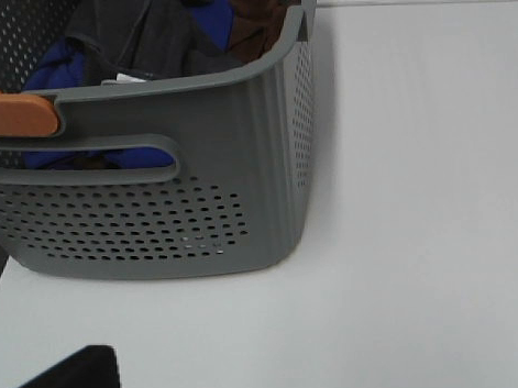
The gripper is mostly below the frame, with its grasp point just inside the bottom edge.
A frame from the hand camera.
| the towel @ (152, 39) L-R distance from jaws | 0.153m left |
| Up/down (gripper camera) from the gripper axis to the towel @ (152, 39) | Up |
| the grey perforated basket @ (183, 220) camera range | 0.363m |
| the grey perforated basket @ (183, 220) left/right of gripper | Left |
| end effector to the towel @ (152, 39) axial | 0.406m |
